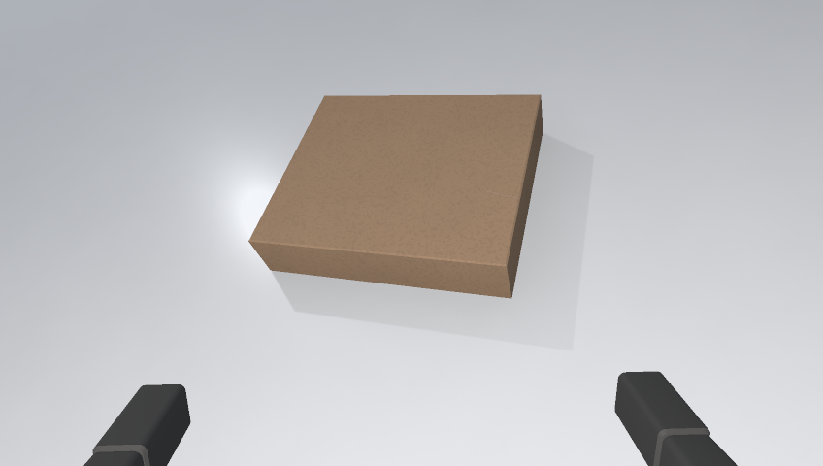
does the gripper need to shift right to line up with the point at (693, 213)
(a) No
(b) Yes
b
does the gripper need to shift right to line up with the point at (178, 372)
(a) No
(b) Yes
a
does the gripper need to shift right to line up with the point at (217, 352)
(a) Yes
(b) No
b
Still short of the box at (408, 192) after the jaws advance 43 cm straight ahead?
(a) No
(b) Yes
a
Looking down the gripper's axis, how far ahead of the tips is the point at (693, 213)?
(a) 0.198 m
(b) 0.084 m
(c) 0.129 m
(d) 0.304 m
a
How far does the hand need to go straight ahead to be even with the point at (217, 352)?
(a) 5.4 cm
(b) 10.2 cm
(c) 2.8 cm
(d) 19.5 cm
d
